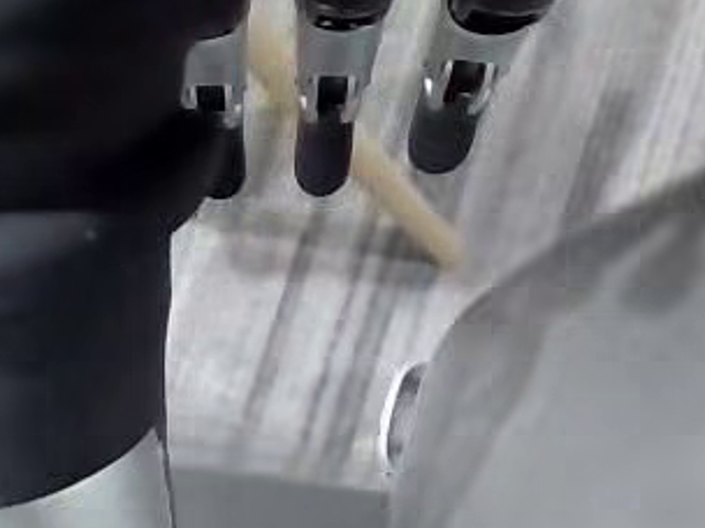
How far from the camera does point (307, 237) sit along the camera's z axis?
64.6 centimetres

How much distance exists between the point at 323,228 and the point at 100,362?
0.58 m

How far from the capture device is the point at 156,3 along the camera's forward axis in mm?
53

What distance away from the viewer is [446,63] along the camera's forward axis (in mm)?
162

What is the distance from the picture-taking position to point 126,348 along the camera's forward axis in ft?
0.20

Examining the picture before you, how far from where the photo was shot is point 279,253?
0.65 metres

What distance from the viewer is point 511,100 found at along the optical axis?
636 millimetres

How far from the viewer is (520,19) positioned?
0.452ft

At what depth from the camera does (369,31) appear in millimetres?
166

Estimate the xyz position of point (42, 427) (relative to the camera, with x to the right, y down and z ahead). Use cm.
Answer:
(-2.8, 1.5, 5.9)

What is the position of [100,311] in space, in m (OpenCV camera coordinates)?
(-0.021, 0.004, 0.057)

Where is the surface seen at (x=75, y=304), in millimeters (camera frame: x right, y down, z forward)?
(-22, 3, 54)

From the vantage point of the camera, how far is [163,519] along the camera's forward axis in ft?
0.24
